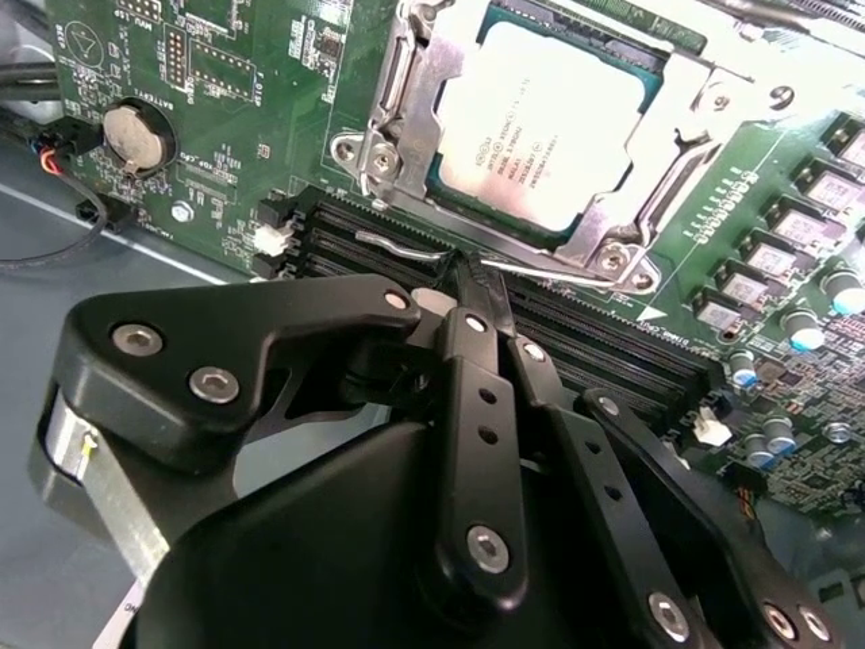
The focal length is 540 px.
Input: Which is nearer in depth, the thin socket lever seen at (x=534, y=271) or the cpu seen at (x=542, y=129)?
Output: The cpu.
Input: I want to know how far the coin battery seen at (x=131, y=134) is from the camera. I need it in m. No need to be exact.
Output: 0.17 m.
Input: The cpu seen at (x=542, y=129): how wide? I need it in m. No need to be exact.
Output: 0.04 m.
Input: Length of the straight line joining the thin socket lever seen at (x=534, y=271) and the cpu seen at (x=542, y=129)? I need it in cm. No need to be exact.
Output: 5 cm.
